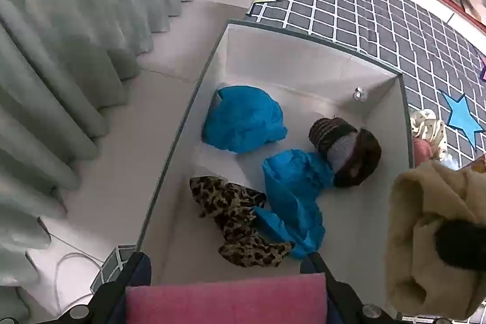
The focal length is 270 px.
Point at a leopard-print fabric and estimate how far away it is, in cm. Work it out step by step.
Position in the image: (234, 220)
Edges: (216, 176), (264, 266)
Apparent size = √((264 - 216)² + (266 - 176)²) = 102 px
Physical size ≈ 8.8 cm
Distance = focal length × physical size / apparent size = 270 × 8.8 / 102 = 23.3 cm
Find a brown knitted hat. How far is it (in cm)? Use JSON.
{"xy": [348, 152], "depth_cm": 24.2}
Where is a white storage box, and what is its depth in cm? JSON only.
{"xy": [314, 62], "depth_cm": 27.0}
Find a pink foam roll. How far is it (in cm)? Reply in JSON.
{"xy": [227, 314], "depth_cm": 8.0}
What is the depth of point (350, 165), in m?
0.251
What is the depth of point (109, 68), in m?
0.774
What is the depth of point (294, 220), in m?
0.239
